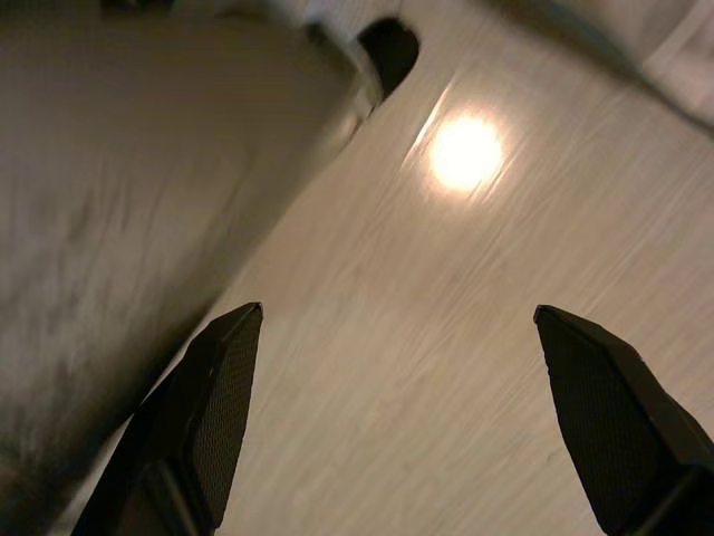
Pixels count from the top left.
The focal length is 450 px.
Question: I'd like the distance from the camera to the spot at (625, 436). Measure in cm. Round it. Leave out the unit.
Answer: 8

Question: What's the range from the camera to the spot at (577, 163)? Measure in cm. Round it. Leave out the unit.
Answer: 59

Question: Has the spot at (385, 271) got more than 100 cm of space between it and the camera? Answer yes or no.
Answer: no

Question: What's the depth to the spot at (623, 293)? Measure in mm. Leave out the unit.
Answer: 671

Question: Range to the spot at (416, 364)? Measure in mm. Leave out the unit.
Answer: 754

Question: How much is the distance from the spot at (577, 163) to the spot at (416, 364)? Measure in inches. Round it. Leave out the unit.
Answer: 15

